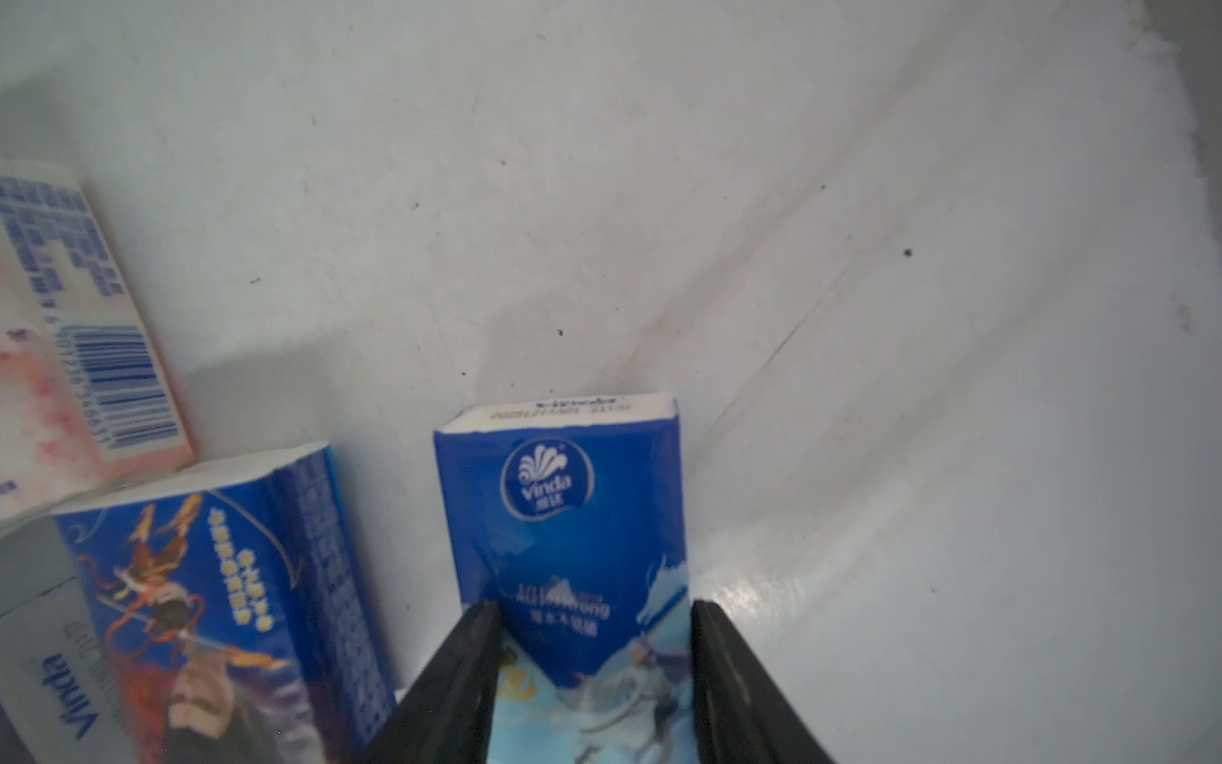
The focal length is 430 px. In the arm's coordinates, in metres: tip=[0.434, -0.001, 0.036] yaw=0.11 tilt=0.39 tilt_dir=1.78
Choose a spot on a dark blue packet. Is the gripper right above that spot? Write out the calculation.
Dark blue packet: pixel (562, 516)
Spot straight below the gripper: (598, 626)
Gap right in the image: about -0.006 m
Gap up in the image: about 0.028 m
Image right, in the arm's axes = (cos(yaw), sin(yaw)) = (cos(0.11), sin(0.11)) = (0.994, 0.110)
Image up, in the arm's axes = (-sin(yaw), cos(yaw)) = (-0.110, 0.994)
Move = gap right * image right + gap up * image up = -0.006 * (0.994, 0.110) + 0.028 * (-0.110, 0.994) = (-0.009, 0.027) m
Target = tip + move = (0.434, -0.001) + (-0.009, 0.027) = (0.425, 0.026) m
Distance to move = sqrt((-0.009)^2 + 0.027^2) = 0.028 m
Lined up (within 0.02 m)? 0.028 >= 0.02, so no
